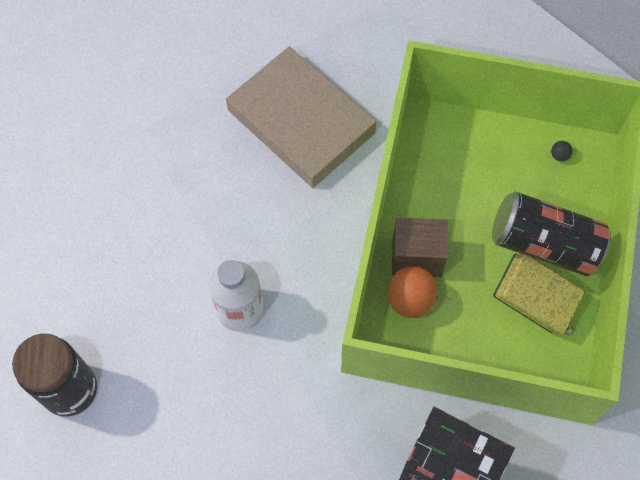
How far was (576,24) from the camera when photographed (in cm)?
212.6

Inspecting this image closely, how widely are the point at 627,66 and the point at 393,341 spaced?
1.15 metres

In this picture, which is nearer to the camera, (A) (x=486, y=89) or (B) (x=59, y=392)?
(B) (x=59, y=392)

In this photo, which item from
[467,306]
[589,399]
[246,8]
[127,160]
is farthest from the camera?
[246,8]

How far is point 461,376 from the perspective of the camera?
43.17 inches

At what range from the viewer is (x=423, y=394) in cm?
118.1

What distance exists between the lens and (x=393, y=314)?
121.7 cm

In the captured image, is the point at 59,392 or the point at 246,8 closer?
the point at 59,392

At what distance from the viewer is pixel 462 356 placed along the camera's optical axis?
1196mm

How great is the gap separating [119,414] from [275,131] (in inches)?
15.95

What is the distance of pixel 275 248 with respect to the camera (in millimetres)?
1255

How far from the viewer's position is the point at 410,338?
3.953 ft

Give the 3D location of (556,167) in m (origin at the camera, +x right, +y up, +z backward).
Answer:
(0.308, 0.094, -1.291)

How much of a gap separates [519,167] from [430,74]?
6.61 inches

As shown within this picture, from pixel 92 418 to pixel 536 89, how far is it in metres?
0.68

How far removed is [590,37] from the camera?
2.11m

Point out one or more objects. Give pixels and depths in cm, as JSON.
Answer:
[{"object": "box", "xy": [301, 116], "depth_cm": 129.0}, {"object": "jar", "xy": [54, 374], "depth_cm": 106.4}]

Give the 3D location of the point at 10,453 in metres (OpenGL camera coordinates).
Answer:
(-0.362, -0.250, -1.160)
